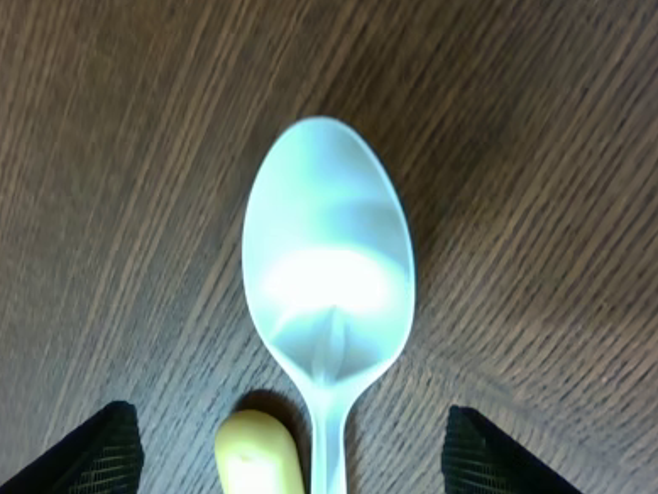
What distance separates point (251,367) from the camera?
Answer: 5.6in
is the camera less than 7in away from point (518,254)
Reply YES or NO.
Answer: YES
distance from camera to point (538,252)?
Answer: 4.6in
What distance separates point (117,78) from the camera?
Answer: 5.1in
Tell me the distance between point (538,252) and point (117,78).
Answer: 4.1in
Say whether point (32,39) is located less than 8in from the camera that shot this. Reply YES or NO.
Answer: YES
How far does the camera sit from point (70,170)?
Answer: 5.5in
camera to point (149,225) distance pls
Answer: 5.4in
